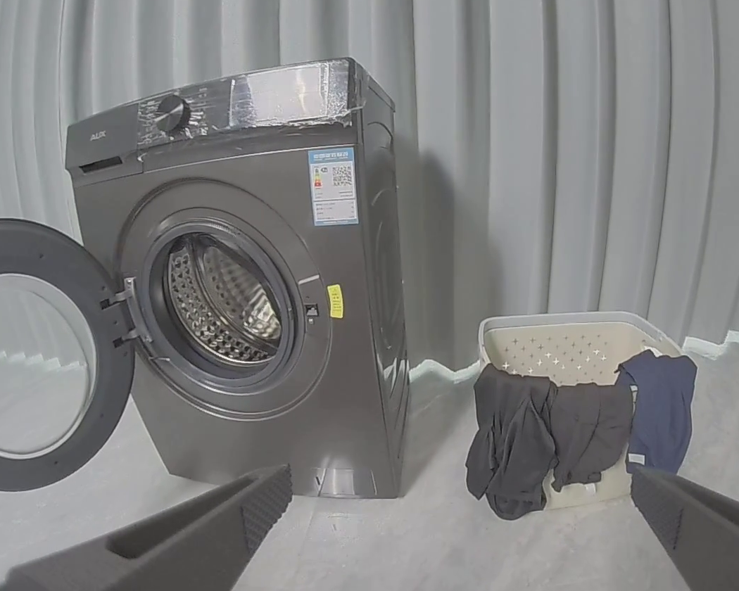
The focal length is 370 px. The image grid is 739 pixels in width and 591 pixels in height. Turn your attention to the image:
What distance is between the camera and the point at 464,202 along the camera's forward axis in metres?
1.002

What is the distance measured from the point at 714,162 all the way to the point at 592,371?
2.825ft

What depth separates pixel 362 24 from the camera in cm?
89.7

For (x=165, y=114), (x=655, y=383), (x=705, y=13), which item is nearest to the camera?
(x=655, y=383)

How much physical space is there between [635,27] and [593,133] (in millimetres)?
393

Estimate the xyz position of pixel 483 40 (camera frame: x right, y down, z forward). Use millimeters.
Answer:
(296, -742, 888)

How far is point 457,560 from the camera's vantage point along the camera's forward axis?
593mm

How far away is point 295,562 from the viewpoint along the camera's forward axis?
0.643m

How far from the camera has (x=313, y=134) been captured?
0.509m

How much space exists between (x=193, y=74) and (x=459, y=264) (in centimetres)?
101.5

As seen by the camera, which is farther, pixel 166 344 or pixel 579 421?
pixel 166 344

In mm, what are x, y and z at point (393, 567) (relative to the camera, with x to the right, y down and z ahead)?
(23, 515, 605)

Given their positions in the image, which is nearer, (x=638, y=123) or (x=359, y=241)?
(x=359, y=241)

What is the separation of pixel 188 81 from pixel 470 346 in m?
1.231

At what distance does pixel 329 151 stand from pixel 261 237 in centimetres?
17.7

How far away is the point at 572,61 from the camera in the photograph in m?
0.839

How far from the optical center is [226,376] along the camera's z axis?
0.721 meters

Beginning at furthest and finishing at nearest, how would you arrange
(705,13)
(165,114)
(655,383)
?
(705,13), (165,114), (655,383)

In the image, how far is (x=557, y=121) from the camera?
0.924 m

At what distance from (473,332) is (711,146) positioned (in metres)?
1.003

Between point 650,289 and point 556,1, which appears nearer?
point 556,1

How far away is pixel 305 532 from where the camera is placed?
0.710 m

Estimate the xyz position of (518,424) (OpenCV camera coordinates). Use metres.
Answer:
(0.224, 0.204, 0.519)
